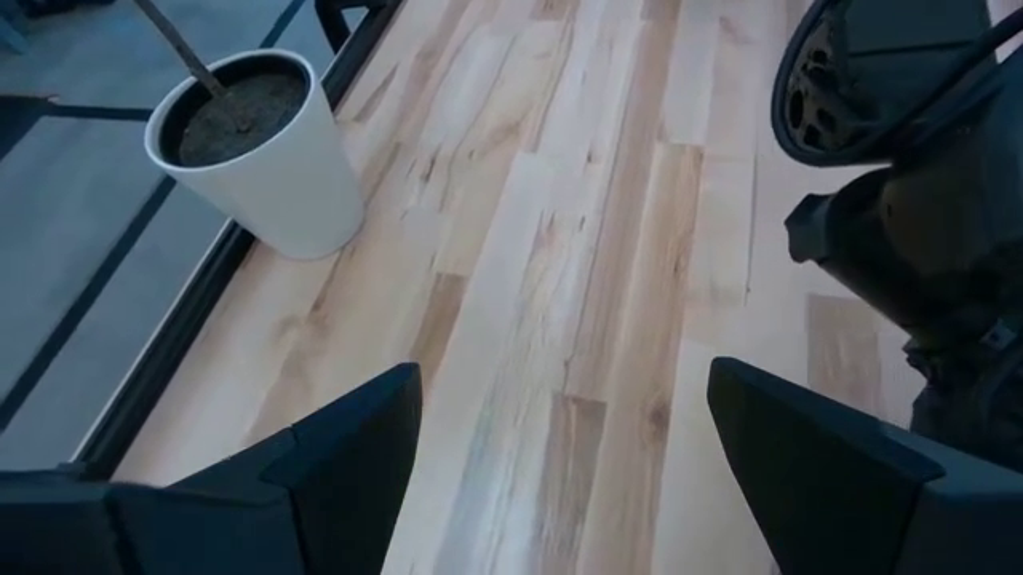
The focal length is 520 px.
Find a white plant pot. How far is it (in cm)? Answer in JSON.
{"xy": [258, 152], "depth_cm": 36.5}
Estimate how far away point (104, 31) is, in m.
2.90
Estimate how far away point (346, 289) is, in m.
0.45
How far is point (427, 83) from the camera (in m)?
0.61
